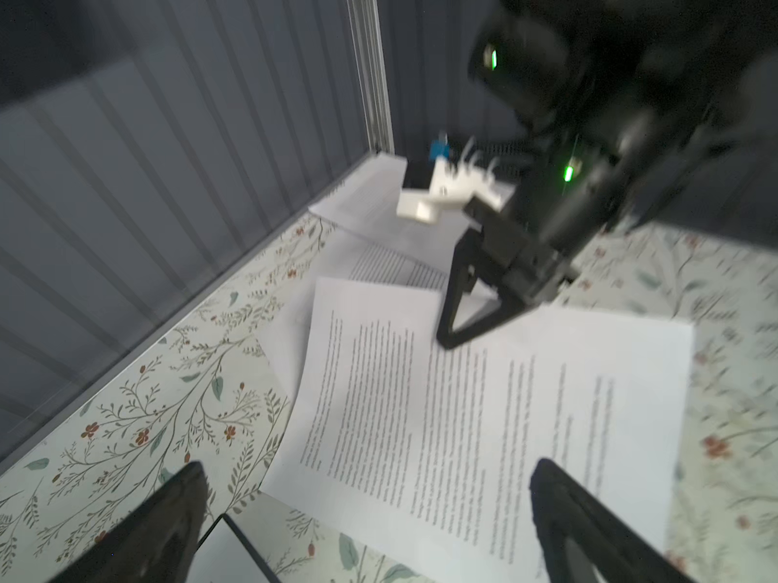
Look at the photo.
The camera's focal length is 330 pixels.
From the fingertips, how far forward (along the gripper axis) is the white text sheet at pixel (456, 428)? No need to be exact. 131 mm
Do I correct left or right to get aligned with the white text sheet at pixel (456, 428)? right
